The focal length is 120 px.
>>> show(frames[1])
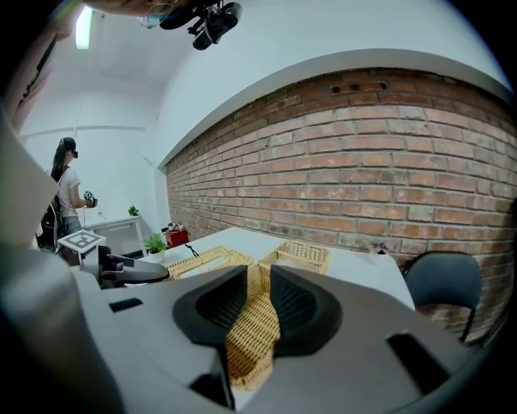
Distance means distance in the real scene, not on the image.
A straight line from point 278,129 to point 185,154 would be 1045 mm long.
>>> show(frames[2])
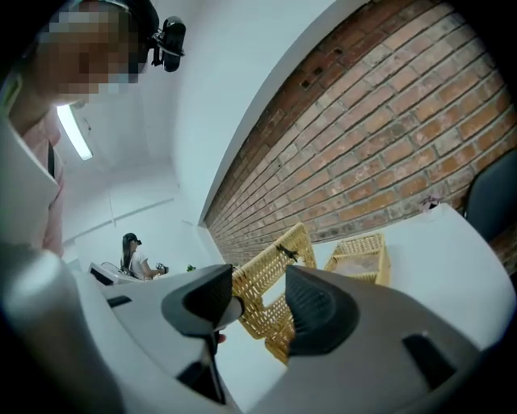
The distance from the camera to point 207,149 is 792 mm.
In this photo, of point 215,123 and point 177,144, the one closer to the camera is point 215,123.
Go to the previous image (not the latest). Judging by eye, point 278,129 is 487 mm from the camera.
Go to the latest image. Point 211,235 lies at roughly 2016 mm from the camera.
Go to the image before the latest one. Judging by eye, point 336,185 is 387 mm from the camera.
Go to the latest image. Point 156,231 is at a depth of 1662 mm.
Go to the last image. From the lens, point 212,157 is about 774 mm away.
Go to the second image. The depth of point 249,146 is 683 mm.
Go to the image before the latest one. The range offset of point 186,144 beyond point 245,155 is 319 mm.
